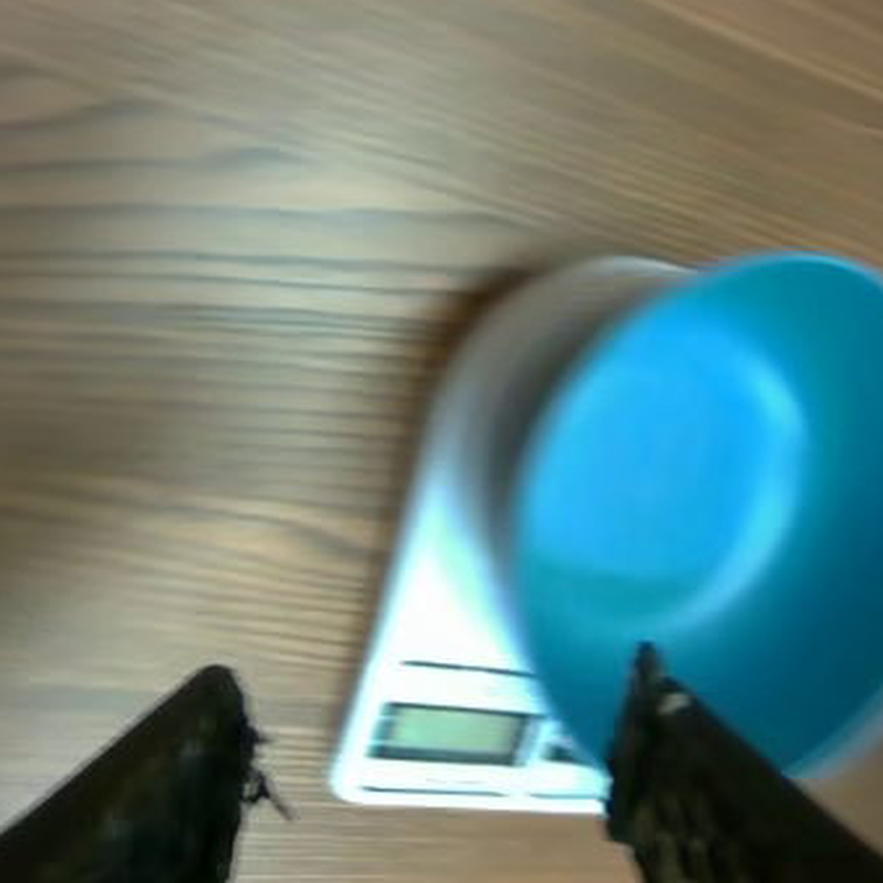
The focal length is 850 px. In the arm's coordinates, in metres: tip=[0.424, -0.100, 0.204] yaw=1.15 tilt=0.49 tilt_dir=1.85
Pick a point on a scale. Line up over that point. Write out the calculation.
Scale: at (455, 743)
Where the gripper would land: (211, 428)
Error right in the picture ≈ 0.084 m
Error up in the picture ≈ -0.122 m
Picture right, in the arm's axes = (cos(yaw), sin(yaw)) = (cos(1.15), sin(1.15)) = (0.408, 0.913)
Picture up, in the arm's axes = (-sin(yaw), cos(yaw)) = (-0.913, 0.408)
Move = error right × picture right + error up × picture up = 0.084 × (0.408, 0.913) + (-0.122) × (-0.913, 0.408) = (0.146, 0.027) m
New position = tip + move = (0.424, -0.100) + (0.146, 0.027) = (0.570, -0.073) m
Length of the move = √(0.146² + 0.027²) = 0.148 m
Lined up already (within 0.02 m)? 0.148 ≥ 0.02, so no
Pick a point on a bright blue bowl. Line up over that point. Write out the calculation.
Bright blue bowl: at (756, 476)
Where the gripper would land: (211, 428)
Error right in the picture ≈ 0.195 m
Error up in the picture ≈ -0.022 m
Picture right, in the arm's axes = (cos(yaw), sin(yaw)) = (cos(1.15), sin(1.15)) = (0.408, 0.913)
Picture up, in the arm's axes = (-sin(yaw), cos(yaw)) = (-0.913, 0.408)
Move = error right × picture right + error up × picture up = 0.195 × (0.408, 0.913) + (-0.022) × (-0.913, 0.408) = (0.100, 0.169) m
New position = tip + move = (0.424, -0.100) + (0.100, 0.169) = (0.524, 0.069) m
Length of the move = √(0.100² + 0.169²) = 0.196 m
Lined up already (within 0.02 m)? 0.196 ≥ 0.02, so no
